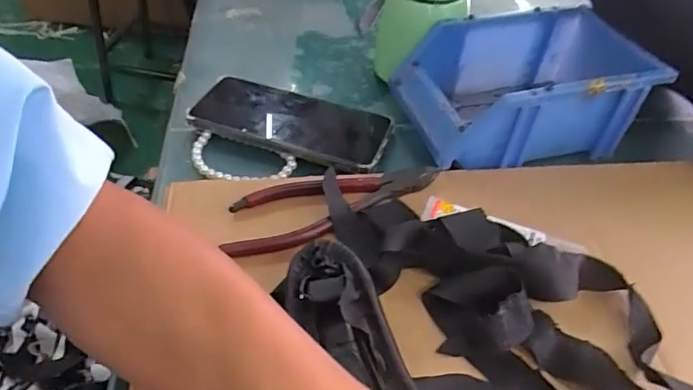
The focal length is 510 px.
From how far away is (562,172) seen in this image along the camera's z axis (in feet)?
1.30

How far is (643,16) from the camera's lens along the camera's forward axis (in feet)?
1.44

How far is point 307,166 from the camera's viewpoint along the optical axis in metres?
0.40

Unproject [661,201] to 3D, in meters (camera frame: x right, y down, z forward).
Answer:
(0.232, 0.005, 0.387)

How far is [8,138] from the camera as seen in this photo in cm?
16.9

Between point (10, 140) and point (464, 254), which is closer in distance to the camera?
point (10, 140)

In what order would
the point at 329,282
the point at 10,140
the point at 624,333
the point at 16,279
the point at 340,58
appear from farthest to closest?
the point at 340,58 > the point at 624,333 > the point at 329,282 > the point at 16,279 > the point at 10,140

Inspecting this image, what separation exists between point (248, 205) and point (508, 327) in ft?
0.61

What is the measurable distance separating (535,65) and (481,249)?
0.26m

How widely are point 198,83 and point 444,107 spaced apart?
0.23 metres

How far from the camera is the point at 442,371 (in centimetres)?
28.5

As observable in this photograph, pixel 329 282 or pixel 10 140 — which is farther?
pixel 329 282

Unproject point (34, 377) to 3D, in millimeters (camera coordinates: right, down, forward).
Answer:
(-607, 355, 943)

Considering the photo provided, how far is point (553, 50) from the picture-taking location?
489mm

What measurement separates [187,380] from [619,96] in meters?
0.36

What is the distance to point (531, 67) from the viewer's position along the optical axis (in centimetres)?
49.8

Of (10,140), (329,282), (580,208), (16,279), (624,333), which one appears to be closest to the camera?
(10,140)

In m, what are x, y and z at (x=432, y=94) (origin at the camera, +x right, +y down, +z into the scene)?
(0.069, -0.081, 0.416)

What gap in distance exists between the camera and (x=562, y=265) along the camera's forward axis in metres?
0.31

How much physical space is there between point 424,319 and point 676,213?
0.706 feet

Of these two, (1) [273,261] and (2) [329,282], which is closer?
(2) [329,282]

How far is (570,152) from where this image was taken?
0.42m

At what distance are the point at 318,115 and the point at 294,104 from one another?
0.03 m
